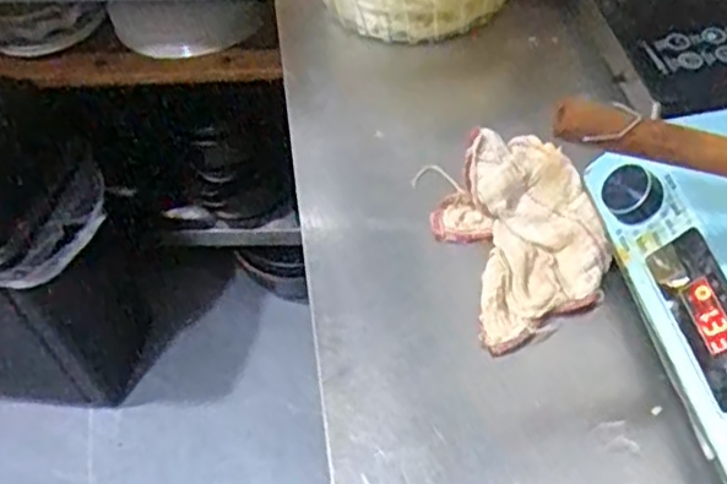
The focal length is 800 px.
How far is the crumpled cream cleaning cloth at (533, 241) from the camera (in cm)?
59.1
